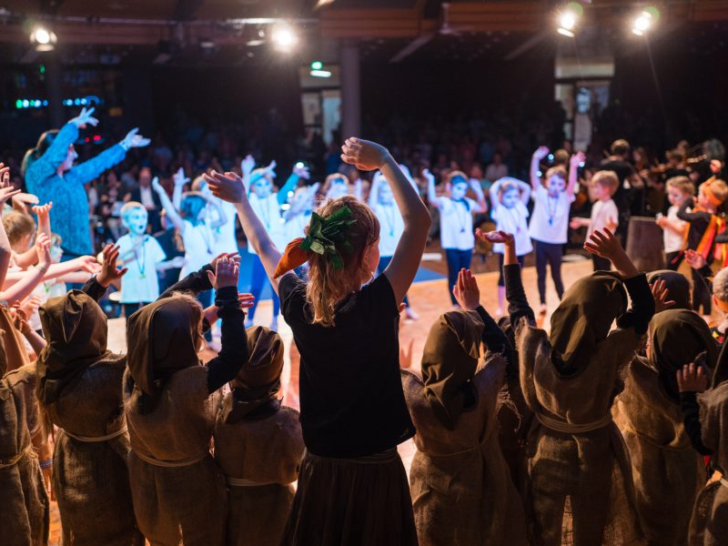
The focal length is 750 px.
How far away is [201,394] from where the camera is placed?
2402mm

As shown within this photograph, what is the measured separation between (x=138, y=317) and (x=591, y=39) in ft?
56.7

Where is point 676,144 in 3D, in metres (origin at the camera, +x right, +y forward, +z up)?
(6.42, 15.32, 2.64)

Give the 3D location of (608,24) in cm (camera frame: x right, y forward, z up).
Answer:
(400, 1224, 407)

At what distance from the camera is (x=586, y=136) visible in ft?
65.3

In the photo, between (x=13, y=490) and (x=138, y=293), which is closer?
(x=13, y=490)

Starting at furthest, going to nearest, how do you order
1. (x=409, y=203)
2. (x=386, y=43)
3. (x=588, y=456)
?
(x=386, y=43), (x=588, y=456), (x=409, y=203)

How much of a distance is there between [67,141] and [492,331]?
15.1 feet

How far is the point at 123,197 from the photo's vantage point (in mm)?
11872

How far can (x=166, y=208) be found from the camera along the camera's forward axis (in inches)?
257

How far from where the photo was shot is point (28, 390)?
2727mm

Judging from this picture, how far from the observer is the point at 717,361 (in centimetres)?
228

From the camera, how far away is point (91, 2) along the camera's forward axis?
42.1ft

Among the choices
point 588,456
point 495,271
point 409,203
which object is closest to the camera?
point 409,203

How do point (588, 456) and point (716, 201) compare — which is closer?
point (588, 456)

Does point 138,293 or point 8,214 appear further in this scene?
point 138,293

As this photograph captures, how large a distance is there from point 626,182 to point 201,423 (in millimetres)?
7955

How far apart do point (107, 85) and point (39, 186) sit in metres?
13.0

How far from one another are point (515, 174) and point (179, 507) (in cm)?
1279

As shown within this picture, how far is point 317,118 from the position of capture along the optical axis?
2047cm

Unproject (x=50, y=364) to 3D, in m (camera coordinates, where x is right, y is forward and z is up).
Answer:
(-1.08, 2.61, -0.32)

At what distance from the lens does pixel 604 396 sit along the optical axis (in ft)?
8.13

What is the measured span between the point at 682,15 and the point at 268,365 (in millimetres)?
12004
